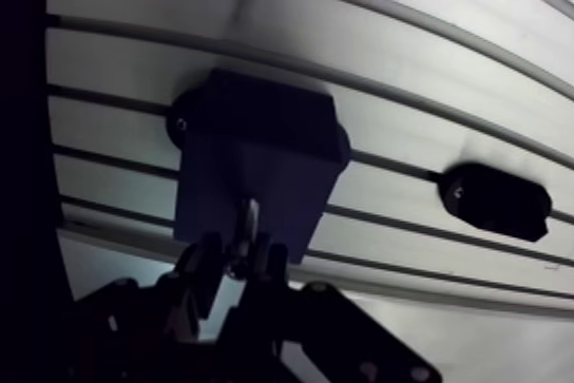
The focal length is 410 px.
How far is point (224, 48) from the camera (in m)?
0.22
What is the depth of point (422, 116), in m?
0.25
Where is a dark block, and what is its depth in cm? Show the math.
Position in the image: (265, 144)
Opposite edges: (183, 151), (334, 181)
Size in the image = sqrt((334 - 183)**2 + (181 - 151)**2) = 154 px
Actual size ~ 7.3 cm
Distance = focal length * actual size / size in the image = 410 * 7.3 / 154 = 19.4 cm
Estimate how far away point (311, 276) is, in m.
0.35
